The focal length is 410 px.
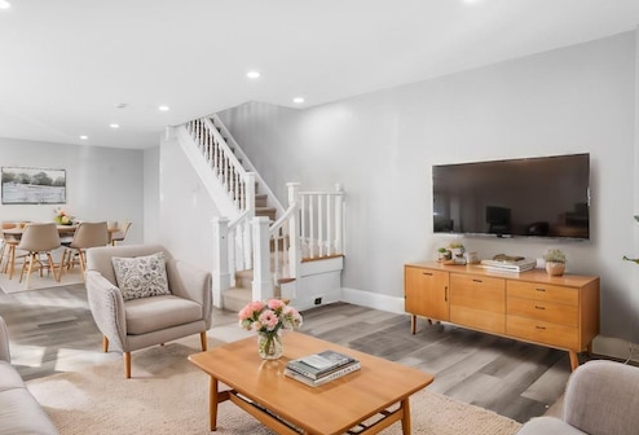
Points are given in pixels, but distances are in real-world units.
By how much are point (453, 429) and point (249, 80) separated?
10.7 feet

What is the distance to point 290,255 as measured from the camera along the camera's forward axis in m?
4.43

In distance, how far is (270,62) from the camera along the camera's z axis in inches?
136

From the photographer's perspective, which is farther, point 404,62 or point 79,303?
point 79,303

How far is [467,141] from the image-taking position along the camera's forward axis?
394 centimetres

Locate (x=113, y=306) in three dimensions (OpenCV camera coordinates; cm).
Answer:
(-142, 61, 270)

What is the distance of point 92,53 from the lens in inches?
121

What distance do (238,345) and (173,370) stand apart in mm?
818

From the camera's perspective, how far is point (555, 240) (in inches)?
138

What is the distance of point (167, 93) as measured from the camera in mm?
4303

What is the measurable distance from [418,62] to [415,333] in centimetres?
240

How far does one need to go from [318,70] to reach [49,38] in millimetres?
2119

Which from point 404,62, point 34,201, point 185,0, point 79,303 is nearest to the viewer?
point 185,0

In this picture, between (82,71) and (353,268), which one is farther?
(353,268)

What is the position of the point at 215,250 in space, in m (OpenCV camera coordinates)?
(-1.20, 0.38, 4.61)

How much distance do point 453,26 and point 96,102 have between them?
3.90 metres

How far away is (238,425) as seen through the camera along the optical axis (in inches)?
86.9

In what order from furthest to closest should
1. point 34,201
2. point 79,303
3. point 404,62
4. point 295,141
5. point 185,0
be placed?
point 34,201
point 295,141
point 79,303
point 404,62
point 185,0

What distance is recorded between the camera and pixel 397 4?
8.14 feet

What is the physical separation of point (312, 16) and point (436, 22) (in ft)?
2.77

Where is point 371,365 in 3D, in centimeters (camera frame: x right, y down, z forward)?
(26, 76, 212)

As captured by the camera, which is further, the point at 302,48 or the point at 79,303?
the point at 79,303

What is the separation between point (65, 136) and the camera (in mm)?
6965
